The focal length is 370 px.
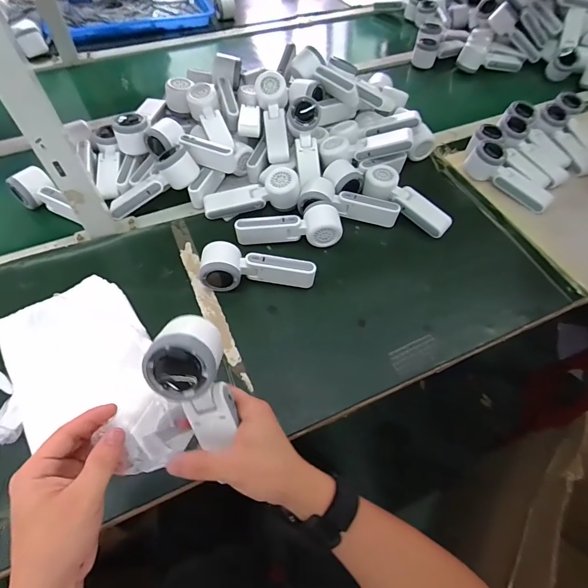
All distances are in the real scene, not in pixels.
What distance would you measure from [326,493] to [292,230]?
1.274 ft

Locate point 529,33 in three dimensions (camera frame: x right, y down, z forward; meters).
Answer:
(0.589, -0.654, 0.924)

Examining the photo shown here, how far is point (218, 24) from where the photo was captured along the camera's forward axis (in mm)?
1116

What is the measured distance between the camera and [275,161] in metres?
0.68

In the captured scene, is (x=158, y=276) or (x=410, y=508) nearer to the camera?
(x=158, y=276)

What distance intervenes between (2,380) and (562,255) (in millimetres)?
877

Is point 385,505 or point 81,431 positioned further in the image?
point 385,505

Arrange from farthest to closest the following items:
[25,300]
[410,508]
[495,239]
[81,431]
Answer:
1. [410,508]
2. [495,239]
3. [25,300]
4. [81,431]

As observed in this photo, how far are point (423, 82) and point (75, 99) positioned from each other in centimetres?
93.8

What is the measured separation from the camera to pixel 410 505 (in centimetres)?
107.2

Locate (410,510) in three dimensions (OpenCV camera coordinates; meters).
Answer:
(0.337, 0.627, 1.069)

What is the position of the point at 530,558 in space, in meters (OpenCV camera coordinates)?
(0.341, 0.382, 0.533)

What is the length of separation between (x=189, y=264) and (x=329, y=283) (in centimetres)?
22.1

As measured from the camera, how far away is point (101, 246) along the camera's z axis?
0.59 m

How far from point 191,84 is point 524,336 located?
1.23 metres

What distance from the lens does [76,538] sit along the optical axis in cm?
27.0

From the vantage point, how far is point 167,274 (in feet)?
1.88

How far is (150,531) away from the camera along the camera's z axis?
2.249 feet

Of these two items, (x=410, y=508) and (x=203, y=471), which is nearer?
(x=203, y=471)

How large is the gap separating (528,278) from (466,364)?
25.54 inches

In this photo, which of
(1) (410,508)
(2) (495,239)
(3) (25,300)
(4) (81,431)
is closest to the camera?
(4) (81,431)

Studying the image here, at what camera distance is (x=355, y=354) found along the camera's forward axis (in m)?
0.51

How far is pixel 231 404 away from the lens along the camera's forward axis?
1.101ft
